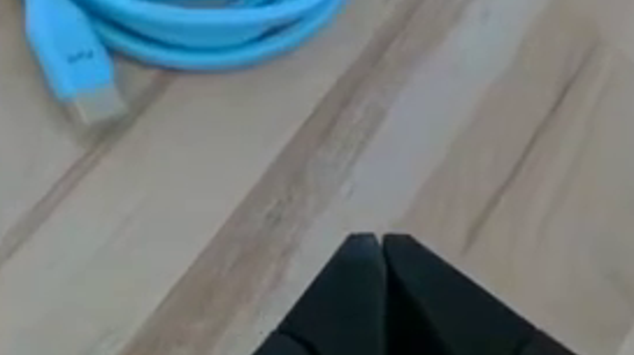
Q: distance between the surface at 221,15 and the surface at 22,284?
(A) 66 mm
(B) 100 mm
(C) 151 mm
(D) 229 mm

B

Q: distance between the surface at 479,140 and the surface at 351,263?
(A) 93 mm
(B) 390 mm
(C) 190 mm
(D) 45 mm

C

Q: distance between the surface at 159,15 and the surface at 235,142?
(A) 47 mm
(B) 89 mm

A

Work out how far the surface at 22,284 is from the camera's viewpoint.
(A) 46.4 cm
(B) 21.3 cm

B

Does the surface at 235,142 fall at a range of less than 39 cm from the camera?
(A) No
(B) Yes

B

